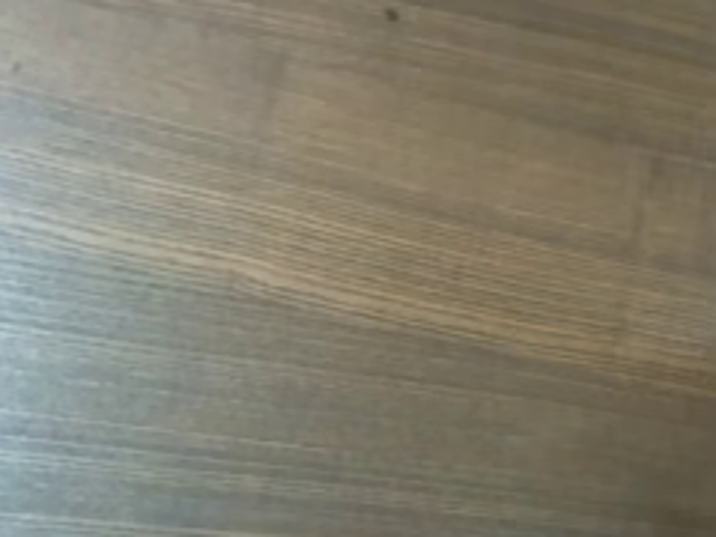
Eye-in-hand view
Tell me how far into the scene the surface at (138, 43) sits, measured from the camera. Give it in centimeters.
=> It's about 41.2 cm away.
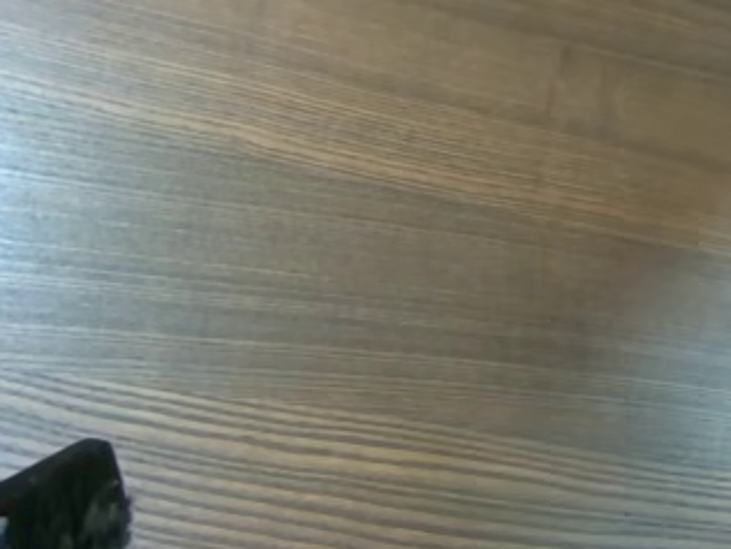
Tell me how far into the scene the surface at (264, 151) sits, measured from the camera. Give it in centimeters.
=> It's about 39.0 cm away.
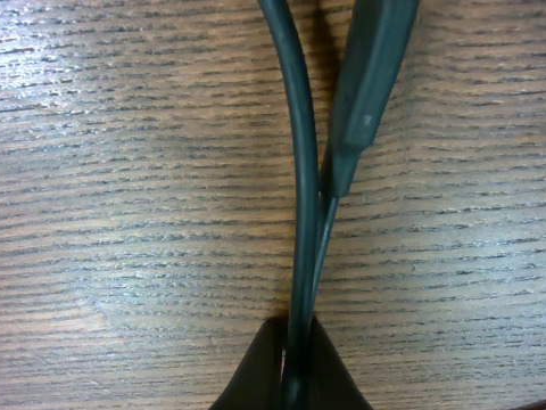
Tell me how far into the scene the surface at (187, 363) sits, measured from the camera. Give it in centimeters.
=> It's about 10.4 cm away.
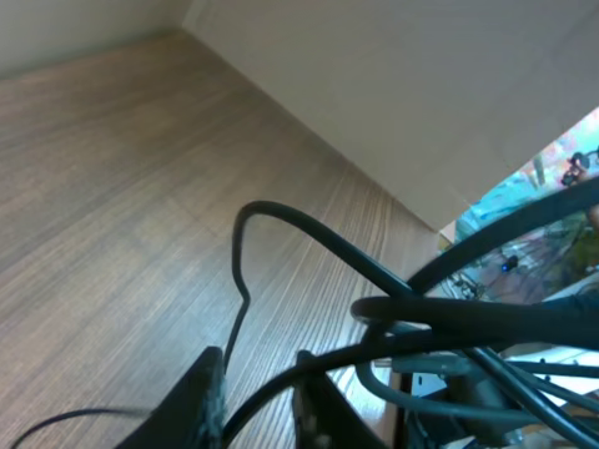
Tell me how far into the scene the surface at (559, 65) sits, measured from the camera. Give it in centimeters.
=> It's about 77.6 cm away.
